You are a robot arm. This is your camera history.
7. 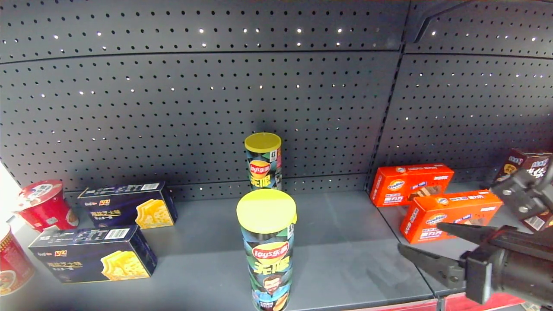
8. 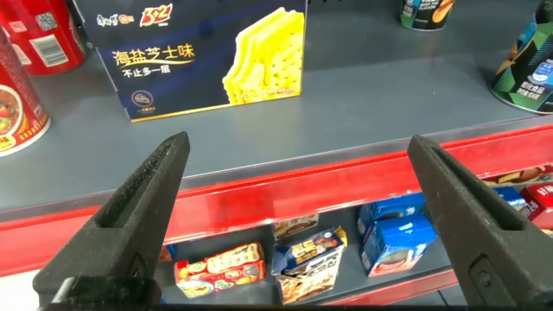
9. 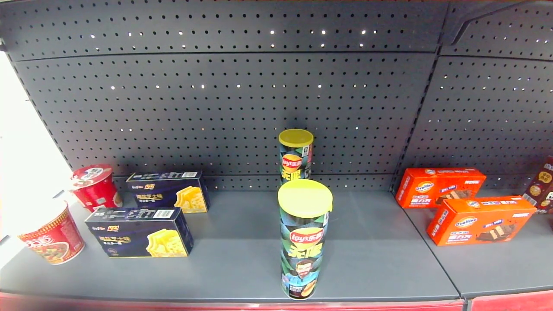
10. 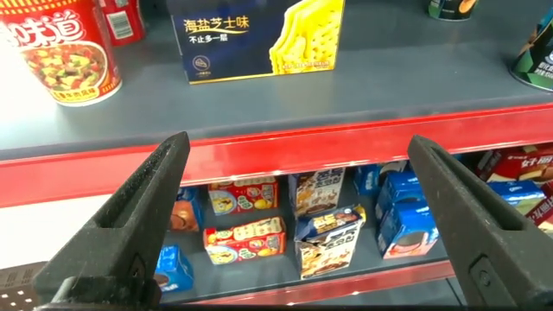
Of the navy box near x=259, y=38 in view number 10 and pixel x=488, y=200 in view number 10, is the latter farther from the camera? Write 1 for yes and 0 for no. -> 0
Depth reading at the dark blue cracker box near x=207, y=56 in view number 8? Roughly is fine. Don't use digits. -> twenty-two centimetres
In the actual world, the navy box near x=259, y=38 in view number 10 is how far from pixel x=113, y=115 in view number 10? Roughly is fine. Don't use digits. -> fifteen centimetres
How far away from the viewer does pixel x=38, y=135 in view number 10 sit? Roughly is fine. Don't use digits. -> twenty-three centimetres
